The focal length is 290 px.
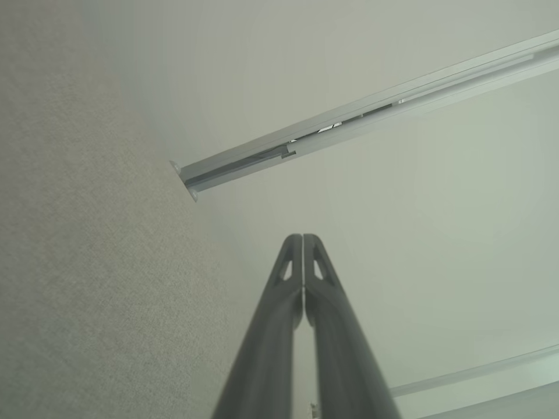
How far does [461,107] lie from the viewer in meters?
0.663

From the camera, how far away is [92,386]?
0.177 m

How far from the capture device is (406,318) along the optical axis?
952mm

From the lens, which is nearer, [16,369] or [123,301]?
[16,369]

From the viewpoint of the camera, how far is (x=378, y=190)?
29.57 inches

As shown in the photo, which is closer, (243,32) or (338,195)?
(243,32)

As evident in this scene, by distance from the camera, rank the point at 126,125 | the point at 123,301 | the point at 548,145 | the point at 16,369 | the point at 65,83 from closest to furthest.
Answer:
the point at 16,369, the point at 123,301, the point at 65,83, the point at 126,125, the point at 548,145

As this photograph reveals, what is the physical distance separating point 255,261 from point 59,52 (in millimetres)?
656

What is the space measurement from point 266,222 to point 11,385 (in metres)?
0.653

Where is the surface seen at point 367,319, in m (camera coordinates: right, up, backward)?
(0.301, -0.374, -0.938)

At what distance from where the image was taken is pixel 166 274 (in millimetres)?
286

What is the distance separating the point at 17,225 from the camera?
0.173 m

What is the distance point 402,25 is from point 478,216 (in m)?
0.563

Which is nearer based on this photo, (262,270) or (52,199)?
(52,199)

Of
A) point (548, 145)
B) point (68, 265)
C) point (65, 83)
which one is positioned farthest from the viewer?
point (548, 145)

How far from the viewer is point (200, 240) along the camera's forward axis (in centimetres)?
39.0

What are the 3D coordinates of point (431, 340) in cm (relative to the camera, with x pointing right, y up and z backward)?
(57.0, -49.3, -100.1)

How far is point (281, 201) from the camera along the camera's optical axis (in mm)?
761

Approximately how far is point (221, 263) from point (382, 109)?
0.523 metres

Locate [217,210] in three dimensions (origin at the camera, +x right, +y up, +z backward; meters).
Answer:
(-0.160, -0.002, -0.770)

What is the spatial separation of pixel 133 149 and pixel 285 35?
43.6 cm

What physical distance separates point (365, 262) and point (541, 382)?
1.138 meters

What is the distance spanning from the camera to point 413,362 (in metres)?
1.052
